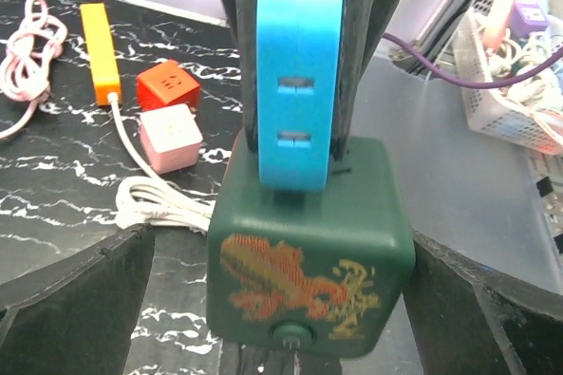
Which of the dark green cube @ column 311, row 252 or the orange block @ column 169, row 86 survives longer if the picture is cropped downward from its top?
the dark green cube
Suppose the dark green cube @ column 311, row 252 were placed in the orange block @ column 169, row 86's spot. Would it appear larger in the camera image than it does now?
no
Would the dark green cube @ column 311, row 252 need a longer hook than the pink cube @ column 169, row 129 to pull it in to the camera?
no
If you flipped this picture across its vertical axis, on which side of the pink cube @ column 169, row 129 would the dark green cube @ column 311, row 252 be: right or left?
left
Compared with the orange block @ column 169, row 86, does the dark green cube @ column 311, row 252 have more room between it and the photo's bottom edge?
no
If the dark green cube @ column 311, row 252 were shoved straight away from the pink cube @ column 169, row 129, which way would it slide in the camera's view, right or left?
right
